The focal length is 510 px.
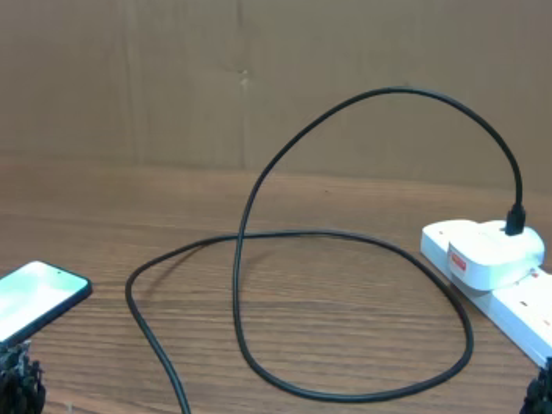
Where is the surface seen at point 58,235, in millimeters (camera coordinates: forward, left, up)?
(513, 216, -28)

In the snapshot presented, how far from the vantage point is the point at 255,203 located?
1.870ft

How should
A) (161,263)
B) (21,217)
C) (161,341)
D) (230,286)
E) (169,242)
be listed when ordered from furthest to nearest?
1. (21,217)
2. (169,242)
3. (161,263)
4. (230,286)
5. (161,341)

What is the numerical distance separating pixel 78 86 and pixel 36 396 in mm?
629

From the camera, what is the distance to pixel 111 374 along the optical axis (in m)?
0.346

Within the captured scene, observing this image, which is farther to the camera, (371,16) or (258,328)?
(371,16)

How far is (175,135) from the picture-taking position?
25.90 inches

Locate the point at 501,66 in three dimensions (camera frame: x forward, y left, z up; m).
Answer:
(0.543, -0.248, 0.155)

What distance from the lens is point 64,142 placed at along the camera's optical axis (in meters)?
0.696

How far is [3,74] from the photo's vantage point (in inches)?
26.44

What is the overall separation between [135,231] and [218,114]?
0.196 metres

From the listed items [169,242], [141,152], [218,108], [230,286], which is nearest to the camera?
[230,286]

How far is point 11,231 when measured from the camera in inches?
20.52

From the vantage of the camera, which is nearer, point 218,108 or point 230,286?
point 230,286

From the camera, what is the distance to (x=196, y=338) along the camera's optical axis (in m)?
0.375

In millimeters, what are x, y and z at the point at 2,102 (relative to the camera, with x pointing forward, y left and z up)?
(690, 368, 141)

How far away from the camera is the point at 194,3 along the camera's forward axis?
585 mm

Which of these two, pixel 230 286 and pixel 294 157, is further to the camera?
pixel 294 157

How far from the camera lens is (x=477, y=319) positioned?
1.267 ft

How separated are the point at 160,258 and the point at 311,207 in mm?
178

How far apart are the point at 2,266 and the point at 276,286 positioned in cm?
24.9

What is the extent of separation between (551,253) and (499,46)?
0.755 feet

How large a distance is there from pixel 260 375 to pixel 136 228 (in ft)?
0.793
